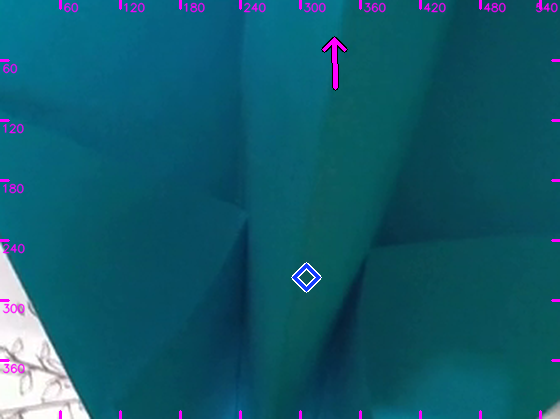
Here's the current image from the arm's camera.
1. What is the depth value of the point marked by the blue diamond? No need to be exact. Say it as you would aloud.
Eight centimetres.
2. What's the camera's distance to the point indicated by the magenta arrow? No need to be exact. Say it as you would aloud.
Seven centimetres.
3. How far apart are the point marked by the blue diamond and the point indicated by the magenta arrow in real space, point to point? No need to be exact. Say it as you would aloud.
Three centimetres.
